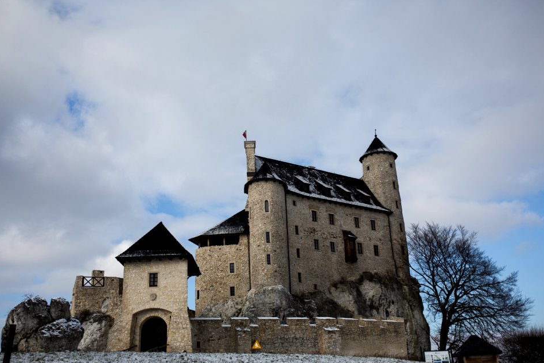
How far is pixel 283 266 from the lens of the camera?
146 feet

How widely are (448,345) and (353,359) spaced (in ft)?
70.7

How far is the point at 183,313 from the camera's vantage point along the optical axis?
27789 millimetres

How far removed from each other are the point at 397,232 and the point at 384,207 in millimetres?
3499

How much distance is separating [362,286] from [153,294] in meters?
27.5

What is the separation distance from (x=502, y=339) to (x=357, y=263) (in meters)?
15.7

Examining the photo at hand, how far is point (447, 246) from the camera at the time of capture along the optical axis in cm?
4707

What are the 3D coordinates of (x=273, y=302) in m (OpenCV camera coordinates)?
(0.12, 10.09, 41.29)

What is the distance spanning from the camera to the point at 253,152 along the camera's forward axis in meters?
52.3

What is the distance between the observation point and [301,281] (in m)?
46.6

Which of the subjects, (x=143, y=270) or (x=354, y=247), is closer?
(x=143, y=270)

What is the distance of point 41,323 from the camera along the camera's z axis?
72.3 ft

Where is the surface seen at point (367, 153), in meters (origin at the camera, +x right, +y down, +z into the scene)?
(11.85, -3.44, 61.34)

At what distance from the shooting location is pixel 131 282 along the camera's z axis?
28303 mm

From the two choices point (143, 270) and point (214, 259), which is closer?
point (143, 270)

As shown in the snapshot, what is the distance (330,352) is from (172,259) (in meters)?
12.9

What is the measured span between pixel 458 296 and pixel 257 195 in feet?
65.9

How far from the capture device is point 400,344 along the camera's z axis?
38.9m

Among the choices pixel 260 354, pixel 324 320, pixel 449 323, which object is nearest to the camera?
pixel 260 354

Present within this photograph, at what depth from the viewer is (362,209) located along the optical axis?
54722 mm

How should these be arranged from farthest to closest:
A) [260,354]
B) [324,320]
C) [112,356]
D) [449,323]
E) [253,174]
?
[253,174]
[449,323]
[324,320]
[260,354]
[112,356]

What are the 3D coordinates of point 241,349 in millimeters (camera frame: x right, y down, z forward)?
(-1890, 10342, 30479)

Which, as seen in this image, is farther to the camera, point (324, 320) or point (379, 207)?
point (379, 207)
